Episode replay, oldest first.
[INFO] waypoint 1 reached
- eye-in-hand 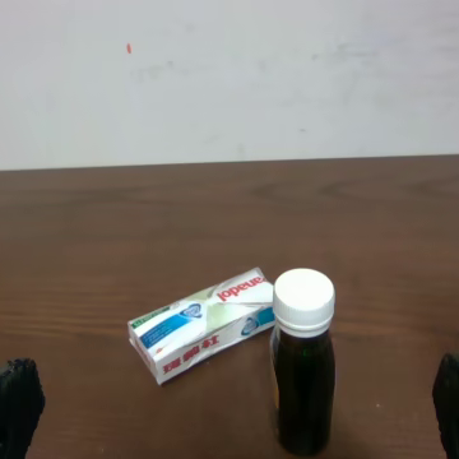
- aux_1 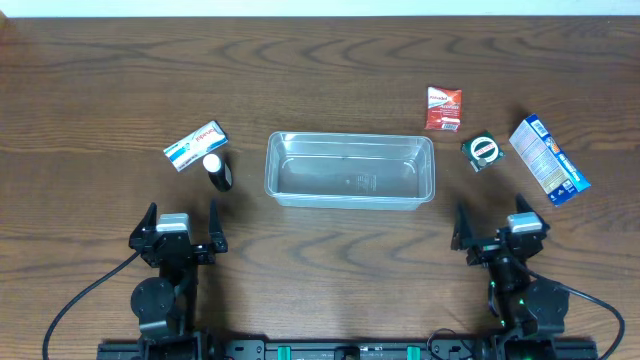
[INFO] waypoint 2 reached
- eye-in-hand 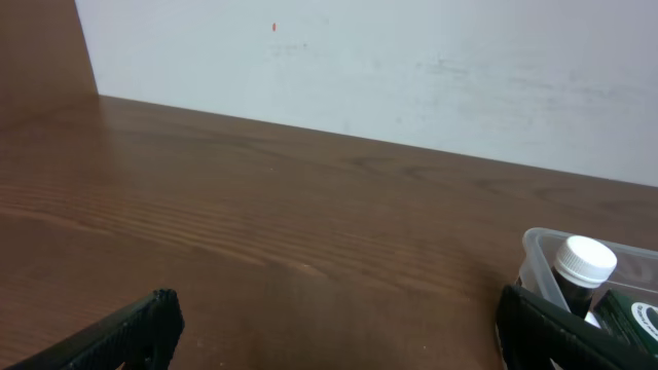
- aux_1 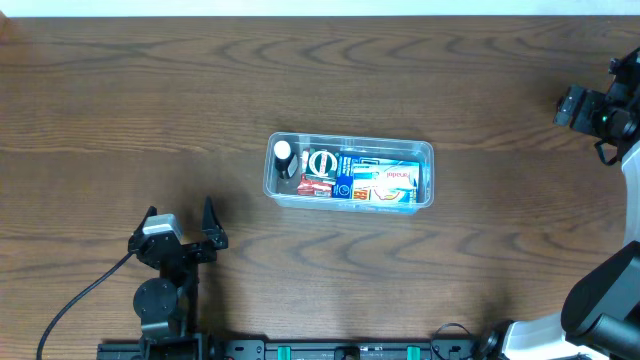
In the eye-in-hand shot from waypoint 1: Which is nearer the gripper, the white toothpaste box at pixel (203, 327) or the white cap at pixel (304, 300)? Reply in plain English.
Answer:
The white cap is the nearer one.
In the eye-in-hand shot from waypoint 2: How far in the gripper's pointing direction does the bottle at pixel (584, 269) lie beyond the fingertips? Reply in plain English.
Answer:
The bottle at pixel (584, 269): 92 mm.
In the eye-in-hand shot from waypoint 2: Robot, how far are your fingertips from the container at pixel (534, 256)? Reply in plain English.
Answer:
The container at pixel (534, 256) is 196 mm away.
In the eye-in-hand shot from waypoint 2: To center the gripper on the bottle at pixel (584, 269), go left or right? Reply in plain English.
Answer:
Confirmed: right.
